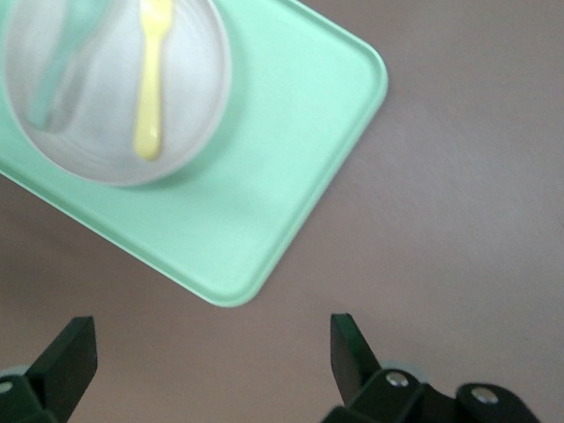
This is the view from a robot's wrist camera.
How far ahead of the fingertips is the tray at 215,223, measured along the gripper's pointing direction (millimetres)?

205 millimetres.

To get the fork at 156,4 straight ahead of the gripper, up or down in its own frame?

Up.

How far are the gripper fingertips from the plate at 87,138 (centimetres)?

26.0 centimetres.

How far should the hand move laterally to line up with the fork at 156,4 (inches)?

Left 2.3 inches.

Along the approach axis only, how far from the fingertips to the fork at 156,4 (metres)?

0.204 metres.

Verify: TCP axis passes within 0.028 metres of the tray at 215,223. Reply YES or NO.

YES.

